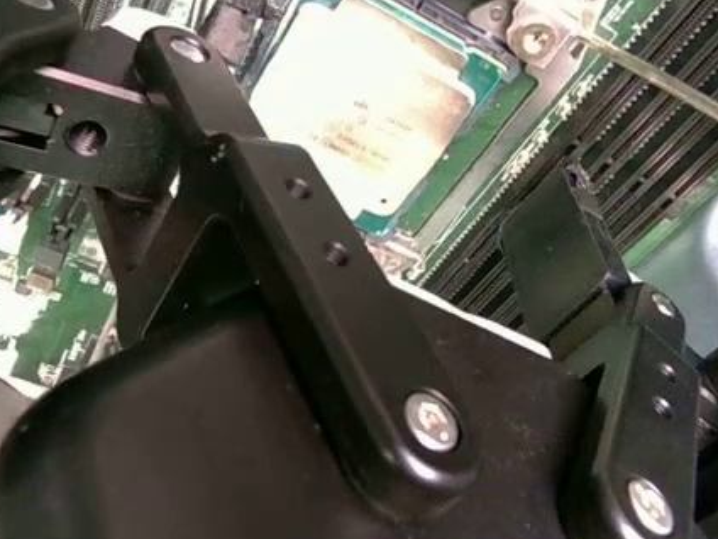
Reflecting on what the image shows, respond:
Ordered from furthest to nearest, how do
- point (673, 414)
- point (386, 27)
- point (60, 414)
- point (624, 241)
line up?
point (624, 241)
point (386, 27)
point (673, 414)
point (60, 414)

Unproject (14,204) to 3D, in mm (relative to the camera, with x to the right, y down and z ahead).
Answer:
(-80, -15, 154)

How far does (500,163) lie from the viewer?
0.519 ft

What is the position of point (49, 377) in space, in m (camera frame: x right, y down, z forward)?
(-0.100, 0.035, 0.218)

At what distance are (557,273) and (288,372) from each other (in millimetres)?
78

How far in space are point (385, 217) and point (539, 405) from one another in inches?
3.24

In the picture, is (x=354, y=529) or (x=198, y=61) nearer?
(x=354, y=529)

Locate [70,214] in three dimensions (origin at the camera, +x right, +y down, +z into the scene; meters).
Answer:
(-0.069, -0.013, 0.161)

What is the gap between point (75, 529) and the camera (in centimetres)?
5.3

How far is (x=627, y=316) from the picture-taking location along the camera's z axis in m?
0.112

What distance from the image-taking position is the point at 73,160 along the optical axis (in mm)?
101

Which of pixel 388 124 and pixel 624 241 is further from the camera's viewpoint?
pixel 624 241

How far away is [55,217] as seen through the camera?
0.158 meters

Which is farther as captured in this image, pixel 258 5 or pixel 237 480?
pixel 258 5

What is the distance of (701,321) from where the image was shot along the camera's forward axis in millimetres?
158

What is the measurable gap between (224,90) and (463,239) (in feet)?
0.288

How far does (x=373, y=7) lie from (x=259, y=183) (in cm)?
6.3

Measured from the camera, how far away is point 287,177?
0.086 meters

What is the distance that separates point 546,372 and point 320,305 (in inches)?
1.56

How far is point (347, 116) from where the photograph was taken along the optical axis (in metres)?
0.143

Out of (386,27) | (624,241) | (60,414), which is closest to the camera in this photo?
(60,414)

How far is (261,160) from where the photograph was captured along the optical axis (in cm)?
8.6

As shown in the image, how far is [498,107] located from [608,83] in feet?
0.080
